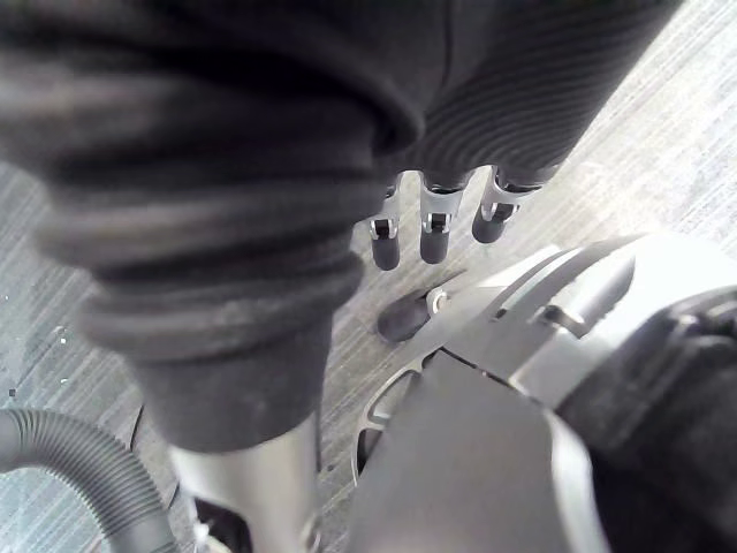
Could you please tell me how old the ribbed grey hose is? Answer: The photo doesn't show how old the hose is, so I can't tell.
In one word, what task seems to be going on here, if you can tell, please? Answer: Unclear
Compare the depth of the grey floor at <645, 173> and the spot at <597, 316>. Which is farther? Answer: the grey floor at <645, 173>
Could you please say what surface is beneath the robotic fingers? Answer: The robotic fingers are above a grey, streaked floor.
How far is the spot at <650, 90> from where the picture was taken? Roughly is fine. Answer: 52 cm
